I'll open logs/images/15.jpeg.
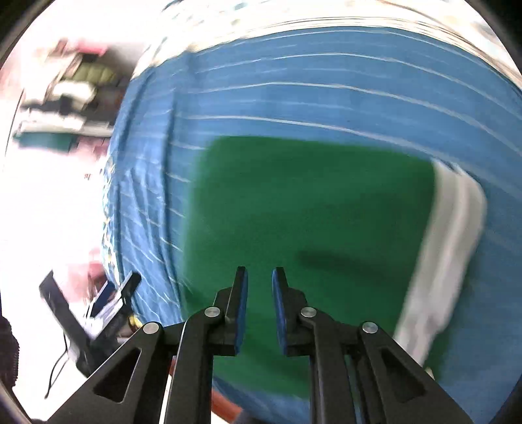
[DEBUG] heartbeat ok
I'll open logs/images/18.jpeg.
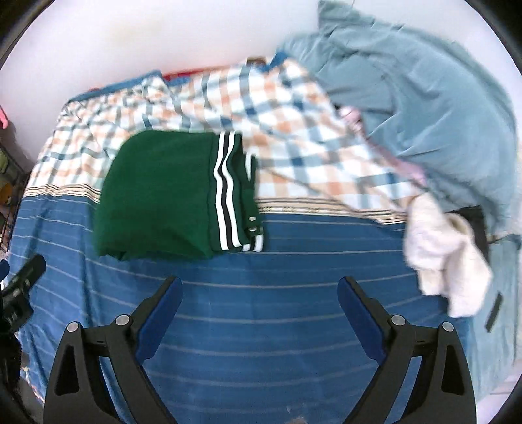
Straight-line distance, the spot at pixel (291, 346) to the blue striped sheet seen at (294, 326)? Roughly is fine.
46 millimeters.

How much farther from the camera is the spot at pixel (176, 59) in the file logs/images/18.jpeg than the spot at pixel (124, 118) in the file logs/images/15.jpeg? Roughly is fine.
113 millimeters.

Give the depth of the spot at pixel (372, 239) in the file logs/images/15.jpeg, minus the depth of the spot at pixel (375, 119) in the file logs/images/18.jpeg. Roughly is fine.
-319 millimeters.

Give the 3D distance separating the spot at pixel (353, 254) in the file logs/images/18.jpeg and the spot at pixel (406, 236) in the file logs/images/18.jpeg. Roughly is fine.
185 millimeters.

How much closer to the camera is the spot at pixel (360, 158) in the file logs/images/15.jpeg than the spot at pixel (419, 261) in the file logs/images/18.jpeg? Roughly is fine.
271 millimeters.

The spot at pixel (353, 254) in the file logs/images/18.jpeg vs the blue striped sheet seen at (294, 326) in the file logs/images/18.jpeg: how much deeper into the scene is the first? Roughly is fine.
67 millimeters.

